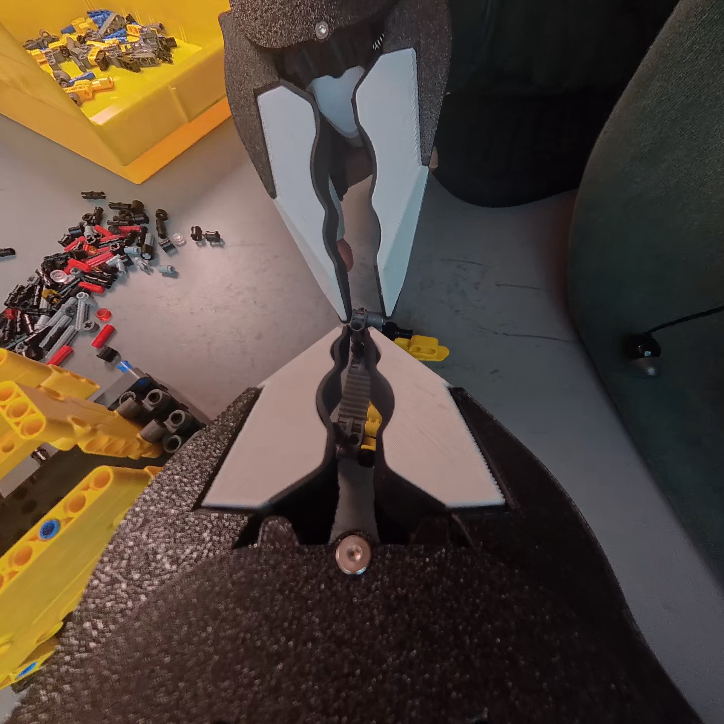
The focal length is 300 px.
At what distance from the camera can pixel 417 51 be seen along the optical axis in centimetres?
11.5

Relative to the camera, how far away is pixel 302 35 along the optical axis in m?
0.118

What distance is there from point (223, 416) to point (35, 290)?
21.9cm

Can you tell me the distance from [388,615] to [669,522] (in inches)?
7.06

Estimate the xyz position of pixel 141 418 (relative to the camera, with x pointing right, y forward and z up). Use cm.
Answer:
(-10.0, 13.7, -2.6)

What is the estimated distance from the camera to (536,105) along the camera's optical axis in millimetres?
244

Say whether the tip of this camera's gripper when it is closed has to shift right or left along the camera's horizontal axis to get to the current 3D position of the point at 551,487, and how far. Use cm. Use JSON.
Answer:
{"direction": "right", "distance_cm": 4.2}

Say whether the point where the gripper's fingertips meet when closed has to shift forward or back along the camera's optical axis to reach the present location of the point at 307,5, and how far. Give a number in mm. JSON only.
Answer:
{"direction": "back", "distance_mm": 38}

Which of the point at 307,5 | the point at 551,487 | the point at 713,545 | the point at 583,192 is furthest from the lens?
the point at 583,192

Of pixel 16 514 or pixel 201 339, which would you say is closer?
pixel 16 514

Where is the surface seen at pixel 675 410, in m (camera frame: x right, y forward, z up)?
(0.154, 0.149, -0.024)

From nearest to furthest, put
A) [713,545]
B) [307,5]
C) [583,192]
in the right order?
1. [307,5]
2. [713,545]
3. [583,192]

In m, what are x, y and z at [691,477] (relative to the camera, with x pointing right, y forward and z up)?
(0.159, 0.147, -0.056)

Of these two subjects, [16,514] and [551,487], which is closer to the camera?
[551,487]

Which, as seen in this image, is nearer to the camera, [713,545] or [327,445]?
[327,445]

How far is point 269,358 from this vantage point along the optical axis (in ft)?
0.603

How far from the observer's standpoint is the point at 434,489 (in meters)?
0.067

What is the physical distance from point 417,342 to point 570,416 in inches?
3.66

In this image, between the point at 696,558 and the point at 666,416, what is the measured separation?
64mm

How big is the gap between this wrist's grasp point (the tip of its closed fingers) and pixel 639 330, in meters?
0.143

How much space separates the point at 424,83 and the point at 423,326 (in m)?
0.114

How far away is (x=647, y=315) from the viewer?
15.3cm

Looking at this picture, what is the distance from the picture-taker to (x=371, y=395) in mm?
112

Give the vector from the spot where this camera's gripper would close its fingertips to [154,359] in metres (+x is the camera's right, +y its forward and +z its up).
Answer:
(-0.126, 0.032, -0.013)

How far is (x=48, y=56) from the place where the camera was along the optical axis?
0.305m

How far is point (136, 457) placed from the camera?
4.92 inches

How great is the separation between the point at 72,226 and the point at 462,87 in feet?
0.992
